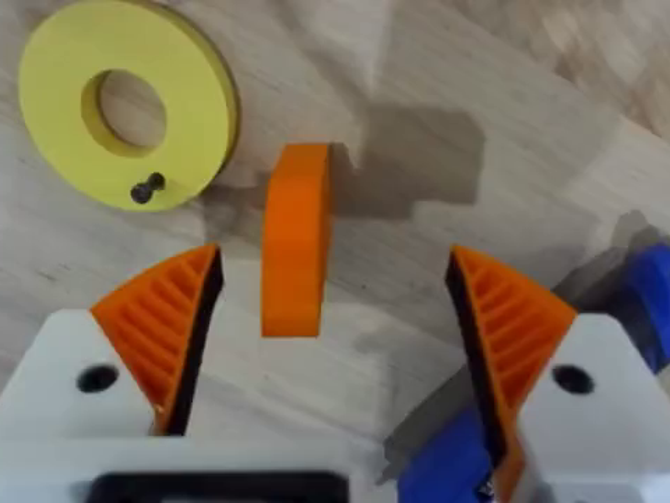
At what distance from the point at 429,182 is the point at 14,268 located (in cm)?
22.3

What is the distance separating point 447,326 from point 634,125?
0.128m

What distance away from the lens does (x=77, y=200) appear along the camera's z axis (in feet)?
0.820

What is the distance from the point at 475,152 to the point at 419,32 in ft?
0.189

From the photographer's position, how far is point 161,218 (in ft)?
0.829

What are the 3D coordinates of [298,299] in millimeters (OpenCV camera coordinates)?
(-13, 16, 172)

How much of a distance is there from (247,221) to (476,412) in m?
0.157

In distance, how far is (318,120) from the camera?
226 millimetres

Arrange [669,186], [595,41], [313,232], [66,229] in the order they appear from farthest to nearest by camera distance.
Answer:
[66,229] > [669,186] > [595,41] > [313,232]

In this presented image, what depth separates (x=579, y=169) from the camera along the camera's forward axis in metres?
0.232

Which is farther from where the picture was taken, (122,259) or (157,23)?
(122,259)

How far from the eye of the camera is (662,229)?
24.4 centimetres

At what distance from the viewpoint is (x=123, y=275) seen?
0.884 ft

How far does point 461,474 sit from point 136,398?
198mm

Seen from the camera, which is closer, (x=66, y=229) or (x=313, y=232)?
(x=313, y=232)

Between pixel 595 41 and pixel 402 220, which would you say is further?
pixel 402 220

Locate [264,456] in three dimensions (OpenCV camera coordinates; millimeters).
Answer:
(-15, 44, 110)

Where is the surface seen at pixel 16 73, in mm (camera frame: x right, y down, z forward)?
(-141, -79, 221)

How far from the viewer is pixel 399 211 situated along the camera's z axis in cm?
24.5

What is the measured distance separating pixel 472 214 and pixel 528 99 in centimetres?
5.6

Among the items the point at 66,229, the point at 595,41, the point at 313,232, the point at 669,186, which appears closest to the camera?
the point at 313,232

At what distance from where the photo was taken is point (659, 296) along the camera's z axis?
8.78 inches

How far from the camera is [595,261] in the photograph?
25.4 cm
